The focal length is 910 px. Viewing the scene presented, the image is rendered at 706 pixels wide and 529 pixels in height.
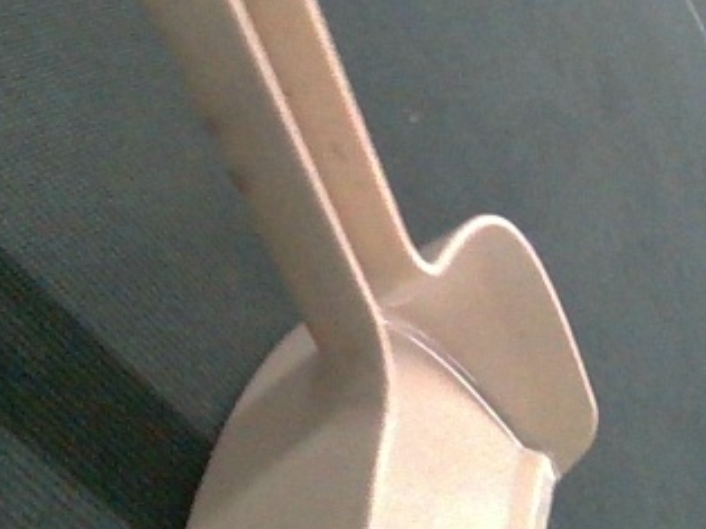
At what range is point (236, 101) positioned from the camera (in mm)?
140

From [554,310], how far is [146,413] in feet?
0.474

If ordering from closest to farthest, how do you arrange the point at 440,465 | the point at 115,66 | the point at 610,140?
the point at 115,66 < the point at 440,465 < the point at 610,140

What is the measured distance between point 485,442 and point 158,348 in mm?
150

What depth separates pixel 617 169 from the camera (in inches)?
25.36

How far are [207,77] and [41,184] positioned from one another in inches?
3.59

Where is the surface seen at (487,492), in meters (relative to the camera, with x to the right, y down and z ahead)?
(0.048, 0.081, 0.319)

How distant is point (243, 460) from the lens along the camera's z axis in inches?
7.87

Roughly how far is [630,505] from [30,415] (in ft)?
1.134

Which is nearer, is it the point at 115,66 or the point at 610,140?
the point at 115,66

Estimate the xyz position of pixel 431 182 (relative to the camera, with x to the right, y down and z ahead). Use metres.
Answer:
(0.034, -0.035, 0.392)

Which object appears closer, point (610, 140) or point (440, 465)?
point (440, 465)

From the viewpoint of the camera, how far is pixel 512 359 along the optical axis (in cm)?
31.5

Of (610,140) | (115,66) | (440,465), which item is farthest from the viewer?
(610,140)

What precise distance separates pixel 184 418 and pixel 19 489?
0.168 feet

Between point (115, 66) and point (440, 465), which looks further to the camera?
point (440, 465)

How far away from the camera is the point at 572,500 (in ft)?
1.282

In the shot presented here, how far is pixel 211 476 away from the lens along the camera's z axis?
8.14 inches

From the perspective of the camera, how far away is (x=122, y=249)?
0.221 m

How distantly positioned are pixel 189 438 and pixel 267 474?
37 mm

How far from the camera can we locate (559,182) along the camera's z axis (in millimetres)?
529

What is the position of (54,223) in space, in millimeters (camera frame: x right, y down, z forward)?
(-69, -10, 206)

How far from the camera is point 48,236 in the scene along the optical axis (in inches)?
8.01
